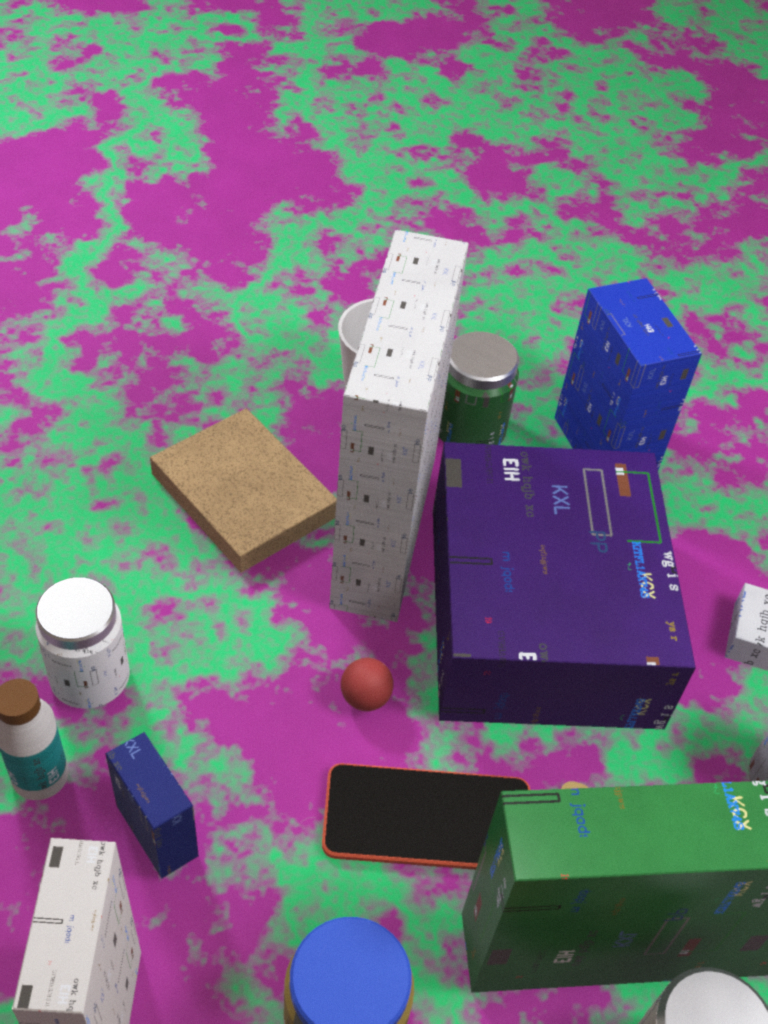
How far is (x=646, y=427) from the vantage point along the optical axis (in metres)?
1.087

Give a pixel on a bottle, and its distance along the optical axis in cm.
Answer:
(30, 742), 84.4 cm

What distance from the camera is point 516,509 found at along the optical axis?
998mm

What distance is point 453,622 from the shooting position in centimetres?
92.1

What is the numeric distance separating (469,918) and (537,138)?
102.7 cm

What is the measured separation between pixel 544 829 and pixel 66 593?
40.8 cm

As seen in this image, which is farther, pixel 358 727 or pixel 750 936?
pixel 358 727

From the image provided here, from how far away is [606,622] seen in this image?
93.1cm

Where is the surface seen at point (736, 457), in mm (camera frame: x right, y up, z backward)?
(349, 54, -1188)

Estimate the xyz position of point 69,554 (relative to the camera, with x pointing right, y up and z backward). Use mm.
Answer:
(-276, -37, -1053)

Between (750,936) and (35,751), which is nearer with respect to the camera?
(750,936)

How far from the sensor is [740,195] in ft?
4.836

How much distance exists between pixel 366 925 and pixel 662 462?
1.936 ft

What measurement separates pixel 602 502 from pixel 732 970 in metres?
0.374

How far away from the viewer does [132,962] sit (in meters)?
0.802

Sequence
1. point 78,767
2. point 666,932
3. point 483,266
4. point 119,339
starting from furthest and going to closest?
point 483,266 → point 119,339 → point 78,767 → point 666,932

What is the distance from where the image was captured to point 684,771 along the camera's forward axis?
37.84 inches

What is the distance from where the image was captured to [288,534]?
41.89 inches
